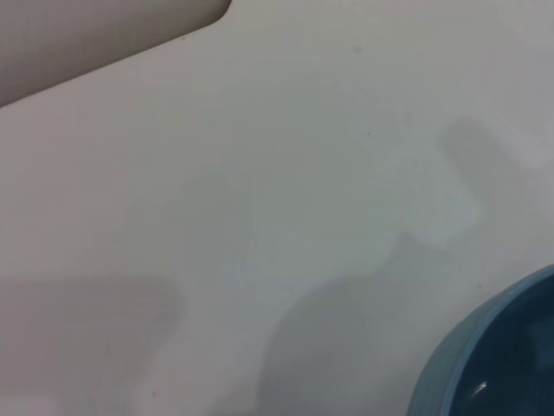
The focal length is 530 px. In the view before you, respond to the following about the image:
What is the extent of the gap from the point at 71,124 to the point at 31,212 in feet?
0.204

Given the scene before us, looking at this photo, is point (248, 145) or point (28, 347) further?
point (248, 145)

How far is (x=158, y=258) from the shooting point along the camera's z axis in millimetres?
277

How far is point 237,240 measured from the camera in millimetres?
294

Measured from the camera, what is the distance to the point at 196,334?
260 millimetres

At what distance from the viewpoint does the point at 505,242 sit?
1.120ft

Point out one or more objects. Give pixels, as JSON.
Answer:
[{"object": "bowl", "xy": [467, 355]}]

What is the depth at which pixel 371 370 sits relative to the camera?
10.76 inches

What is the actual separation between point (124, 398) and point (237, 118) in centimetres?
18.2

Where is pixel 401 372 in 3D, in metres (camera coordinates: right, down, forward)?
(0.068, 0.084, 0.277)

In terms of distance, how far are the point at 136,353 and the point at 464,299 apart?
187 millimetres

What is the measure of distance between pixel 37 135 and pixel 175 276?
4.49 inches

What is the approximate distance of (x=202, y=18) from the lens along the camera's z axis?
0.404m

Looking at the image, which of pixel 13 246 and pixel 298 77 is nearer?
pixel 13 246

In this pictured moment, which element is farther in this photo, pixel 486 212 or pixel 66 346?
pixel 486 212

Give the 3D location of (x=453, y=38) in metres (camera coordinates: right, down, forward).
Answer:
(0.152, -0.143, 0.444)

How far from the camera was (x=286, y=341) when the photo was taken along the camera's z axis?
0.270 metres

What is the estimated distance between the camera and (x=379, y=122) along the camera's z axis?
0.370m
